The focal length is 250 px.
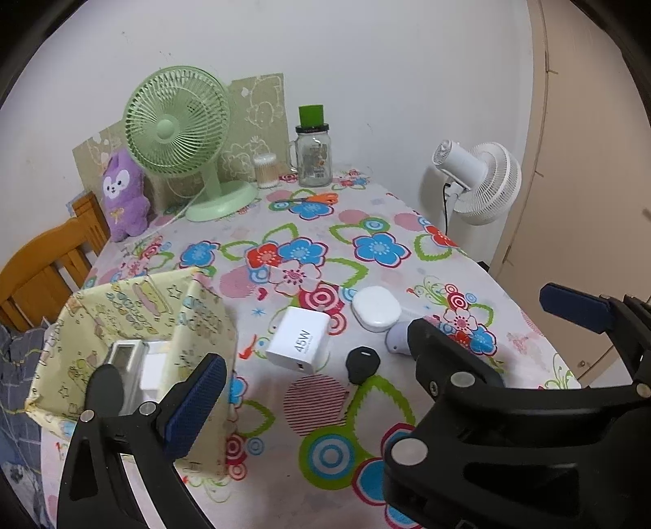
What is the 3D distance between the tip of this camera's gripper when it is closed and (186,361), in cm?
9.2

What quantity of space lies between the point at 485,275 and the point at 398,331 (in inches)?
6.92

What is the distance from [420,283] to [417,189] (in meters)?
0.631

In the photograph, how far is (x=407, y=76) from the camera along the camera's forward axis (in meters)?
0.508

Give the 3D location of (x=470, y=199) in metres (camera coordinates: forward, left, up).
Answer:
(0.627, -0.426, 0.254)

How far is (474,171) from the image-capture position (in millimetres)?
576

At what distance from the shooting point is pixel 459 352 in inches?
2.89

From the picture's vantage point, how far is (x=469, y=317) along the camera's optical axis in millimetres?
254

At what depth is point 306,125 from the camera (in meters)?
0.441

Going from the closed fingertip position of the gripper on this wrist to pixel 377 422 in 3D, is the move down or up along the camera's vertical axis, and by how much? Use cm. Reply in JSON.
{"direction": "down", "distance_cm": 8.0}

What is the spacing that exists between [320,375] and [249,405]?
72 mm

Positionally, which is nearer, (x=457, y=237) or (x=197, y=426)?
(x=197, y=426)

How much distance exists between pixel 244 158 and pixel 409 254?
482 millimetres

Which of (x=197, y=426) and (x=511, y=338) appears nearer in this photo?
(x=197, y=426)

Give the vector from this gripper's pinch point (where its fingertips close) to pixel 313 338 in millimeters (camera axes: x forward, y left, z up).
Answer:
(89, 13, -13)

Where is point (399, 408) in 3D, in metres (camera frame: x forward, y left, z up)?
(0.190, -0.061, -0.106)

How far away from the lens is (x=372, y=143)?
638 mm

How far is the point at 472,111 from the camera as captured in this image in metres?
0.625

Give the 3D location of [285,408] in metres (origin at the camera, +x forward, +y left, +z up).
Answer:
(0.196, 0.037, -0.108)

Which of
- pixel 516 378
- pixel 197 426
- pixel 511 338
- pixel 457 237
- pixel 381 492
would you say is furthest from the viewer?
pixel 457 237

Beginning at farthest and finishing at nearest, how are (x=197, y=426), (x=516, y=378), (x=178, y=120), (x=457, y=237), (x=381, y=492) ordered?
(x=457, y=237), (x=178, y=120), (x=516, y=378), (x=381, y=492), (x=197, y=426)

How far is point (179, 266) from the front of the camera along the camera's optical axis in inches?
13.79

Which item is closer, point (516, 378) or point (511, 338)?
point (516, 378)

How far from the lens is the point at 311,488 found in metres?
0.144

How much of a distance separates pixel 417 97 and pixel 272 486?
89.0 cm

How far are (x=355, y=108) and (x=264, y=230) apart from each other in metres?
0.451

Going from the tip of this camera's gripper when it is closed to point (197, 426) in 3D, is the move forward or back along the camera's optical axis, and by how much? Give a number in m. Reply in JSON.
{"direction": "back", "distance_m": 0.053}
